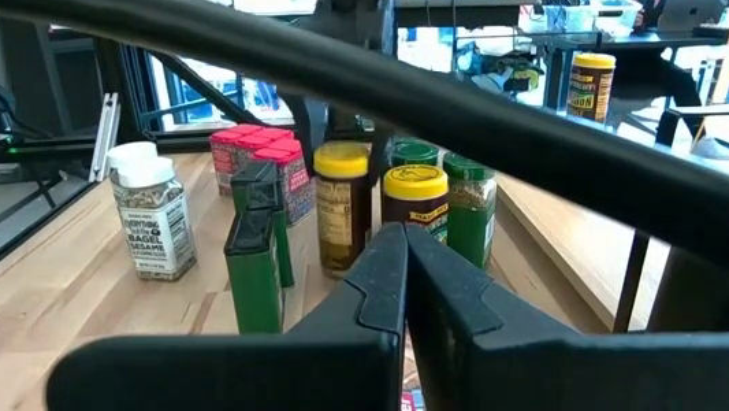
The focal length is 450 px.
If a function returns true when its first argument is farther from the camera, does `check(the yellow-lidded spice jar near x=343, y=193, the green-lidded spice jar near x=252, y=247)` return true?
yes
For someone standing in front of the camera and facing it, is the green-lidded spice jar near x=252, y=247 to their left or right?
right
